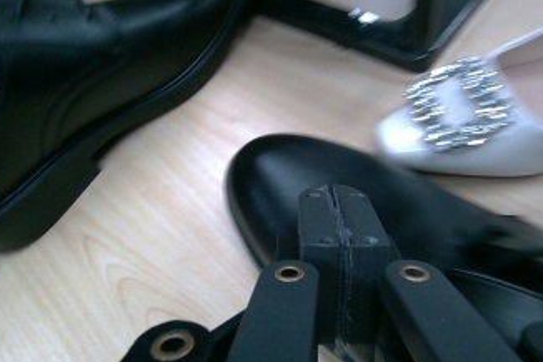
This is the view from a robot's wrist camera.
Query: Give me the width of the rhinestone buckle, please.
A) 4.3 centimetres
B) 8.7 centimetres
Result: A)
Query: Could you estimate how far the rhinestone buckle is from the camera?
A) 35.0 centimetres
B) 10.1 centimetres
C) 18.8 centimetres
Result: C)
